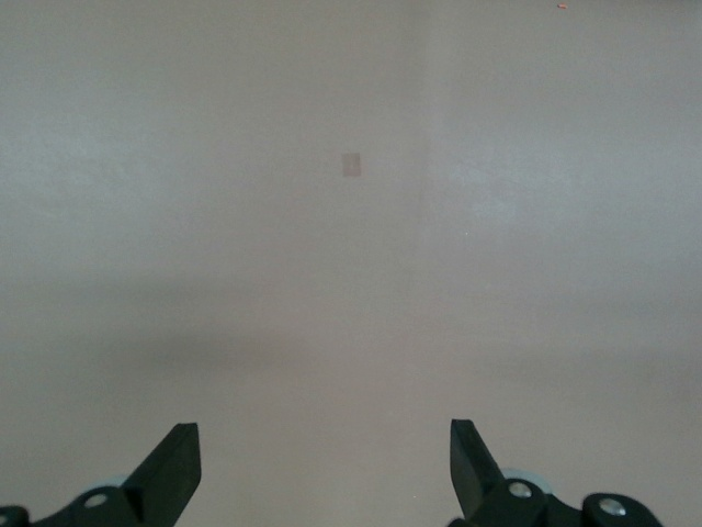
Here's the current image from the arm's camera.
In this image, the depth of the point at <279, 463> is roughly 59 cm.
The z-distance from the camera to the point at <479, 447> is 13 cm.
The distance from the camera to the point at <223, 444> is 58 cm.
The vector from the point at <223, 444> to the point at <668, 235> has a length of 68 cm.
Measured from the camera, the point at <668, 235> is 58 cm away.
The z-distance from the camera to the point at <24, 75> is 52 cm.
